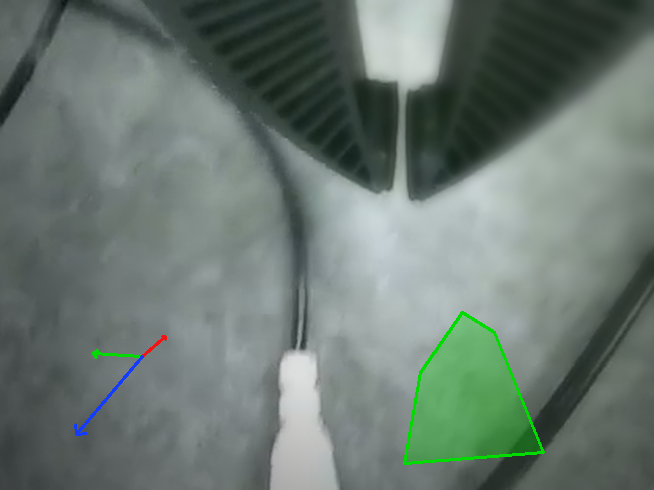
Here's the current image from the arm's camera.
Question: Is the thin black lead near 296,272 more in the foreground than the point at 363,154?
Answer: nope

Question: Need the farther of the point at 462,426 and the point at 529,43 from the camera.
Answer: the point at 462,426

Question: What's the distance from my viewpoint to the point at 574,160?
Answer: approx. 6.7 in

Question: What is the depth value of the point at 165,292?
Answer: approx. 7.1 in

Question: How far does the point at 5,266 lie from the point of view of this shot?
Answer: approx. 7.4 in

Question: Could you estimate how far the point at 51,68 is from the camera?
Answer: approx. 7.6 in

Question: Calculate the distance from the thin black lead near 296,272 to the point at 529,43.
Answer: approx. 3.8 in

